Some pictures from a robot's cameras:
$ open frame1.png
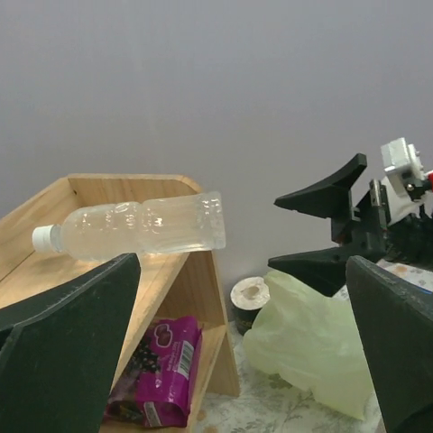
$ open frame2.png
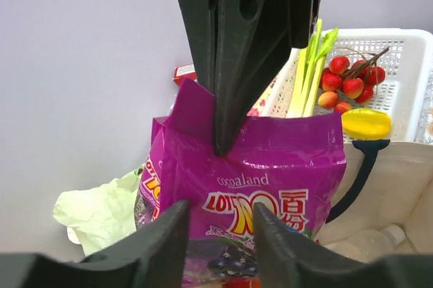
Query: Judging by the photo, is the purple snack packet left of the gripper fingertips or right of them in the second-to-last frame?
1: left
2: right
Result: 1
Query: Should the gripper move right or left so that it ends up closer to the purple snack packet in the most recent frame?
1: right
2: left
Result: 1
